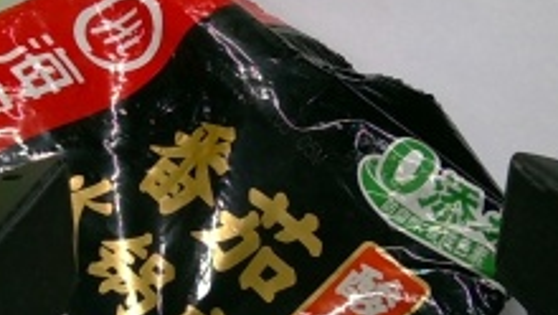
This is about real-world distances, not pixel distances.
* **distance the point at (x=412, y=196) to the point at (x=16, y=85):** 10 centimeters
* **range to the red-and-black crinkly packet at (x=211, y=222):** 12 centimeters
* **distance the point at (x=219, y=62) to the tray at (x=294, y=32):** not in view
